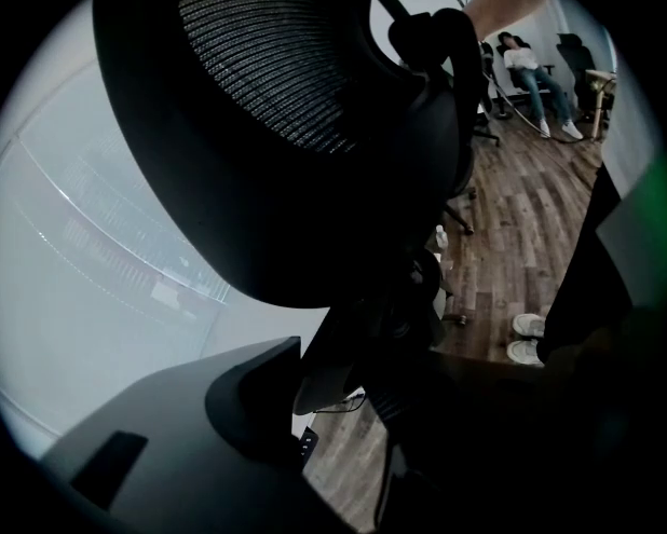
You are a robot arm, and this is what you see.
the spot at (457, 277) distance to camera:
910mm.
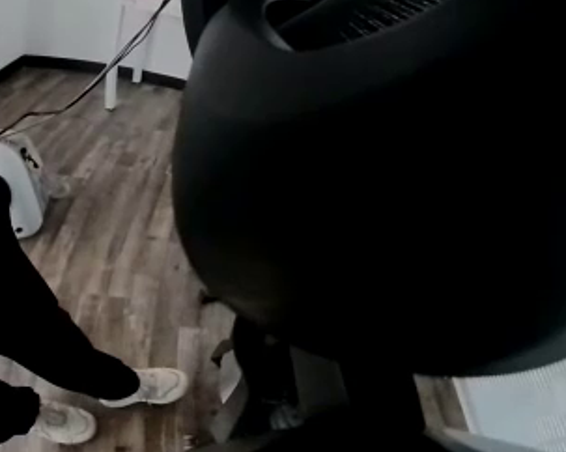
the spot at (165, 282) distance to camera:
1215mm.
